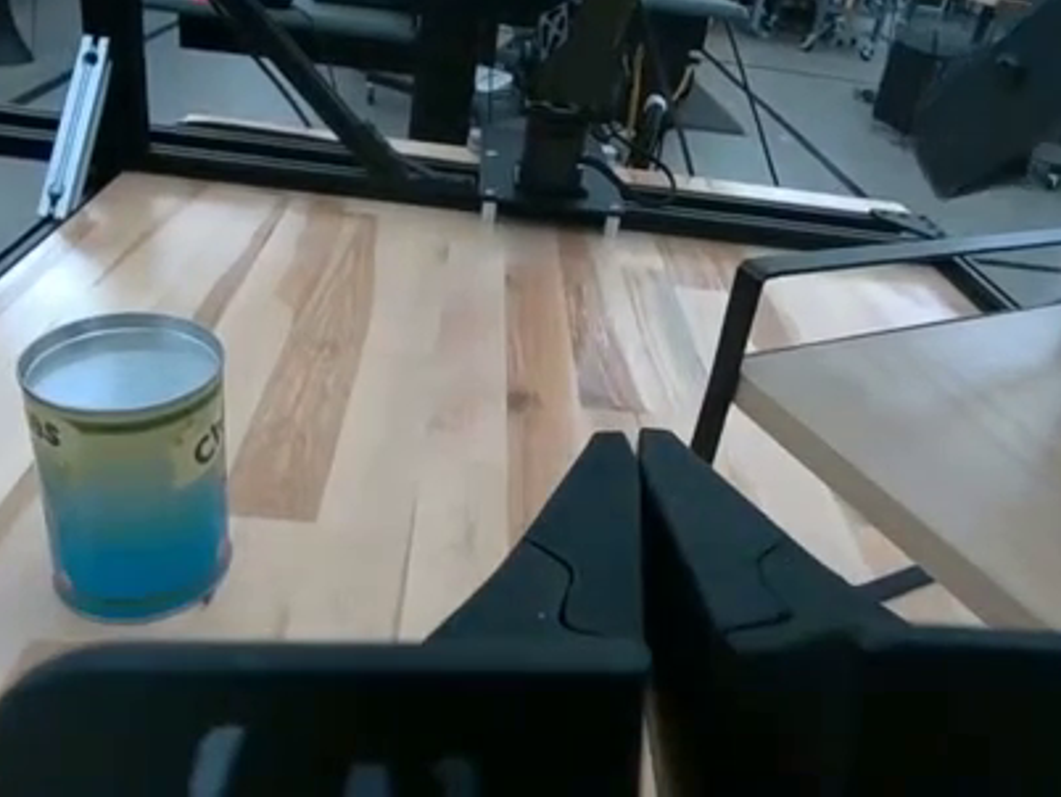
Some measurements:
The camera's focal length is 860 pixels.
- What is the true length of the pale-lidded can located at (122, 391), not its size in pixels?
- 11.3 centimeters.
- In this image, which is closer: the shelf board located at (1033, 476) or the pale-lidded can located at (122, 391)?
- The shelf board.
